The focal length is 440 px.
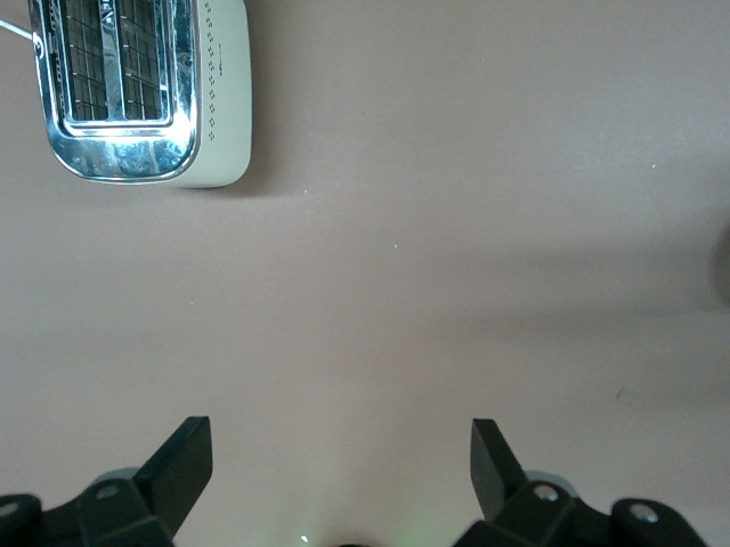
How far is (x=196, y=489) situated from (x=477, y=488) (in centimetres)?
8.9

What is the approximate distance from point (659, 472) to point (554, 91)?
1.779ft

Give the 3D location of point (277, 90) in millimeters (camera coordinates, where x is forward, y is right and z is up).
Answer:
(563, -116, 240)

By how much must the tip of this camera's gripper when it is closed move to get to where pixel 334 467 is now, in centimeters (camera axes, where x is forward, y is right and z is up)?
(48.3, -3.9, -21.6)

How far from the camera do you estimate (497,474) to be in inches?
4.55

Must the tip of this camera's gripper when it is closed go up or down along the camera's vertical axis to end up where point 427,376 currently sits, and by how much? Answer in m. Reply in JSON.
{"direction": "down", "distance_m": 0.075}

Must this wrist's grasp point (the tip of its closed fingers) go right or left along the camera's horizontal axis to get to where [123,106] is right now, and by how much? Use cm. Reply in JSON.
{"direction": "left", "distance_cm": 22.2}

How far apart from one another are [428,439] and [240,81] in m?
0.527

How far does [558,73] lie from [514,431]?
0.476m

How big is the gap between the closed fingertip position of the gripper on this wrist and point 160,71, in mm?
387

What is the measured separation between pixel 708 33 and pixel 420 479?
68.1cm

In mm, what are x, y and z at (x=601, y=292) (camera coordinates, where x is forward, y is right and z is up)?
(580, 308, -18)

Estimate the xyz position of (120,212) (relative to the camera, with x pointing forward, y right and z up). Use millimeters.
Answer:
(603, -341, 91)

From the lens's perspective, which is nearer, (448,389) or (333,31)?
(333,31)

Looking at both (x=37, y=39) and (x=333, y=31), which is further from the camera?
(x=333, y=31)

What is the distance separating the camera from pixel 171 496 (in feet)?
0.402

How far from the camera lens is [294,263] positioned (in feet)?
1.967

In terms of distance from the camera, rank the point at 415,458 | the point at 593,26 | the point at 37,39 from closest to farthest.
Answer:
the point at 37,39, the point at 593,26, the point at 415,458

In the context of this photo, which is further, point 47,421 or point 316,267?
point 47,421

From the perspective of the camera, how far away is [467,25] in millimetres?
536

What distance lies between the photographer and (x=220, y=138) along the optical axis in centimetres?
46.0

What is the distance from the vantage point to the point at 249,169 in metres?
0.582

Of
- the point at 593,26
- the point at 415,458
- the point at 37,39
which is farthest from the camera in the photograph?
the point at 415,458

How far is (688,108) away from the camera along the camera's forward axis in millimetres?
537

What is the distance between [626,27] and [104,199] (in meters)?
0.704

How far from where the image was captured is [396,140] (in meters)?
0.564

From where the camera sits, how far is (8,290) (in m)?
0.631
